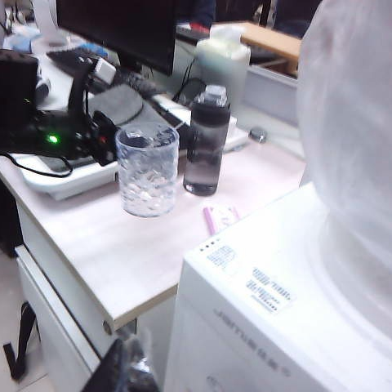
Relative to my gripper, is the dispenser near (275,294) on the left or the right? right
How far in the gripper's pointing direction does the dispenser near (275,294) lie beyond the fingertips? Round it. 5 in
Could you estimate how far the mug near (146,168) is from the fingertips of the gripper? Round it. 15 in
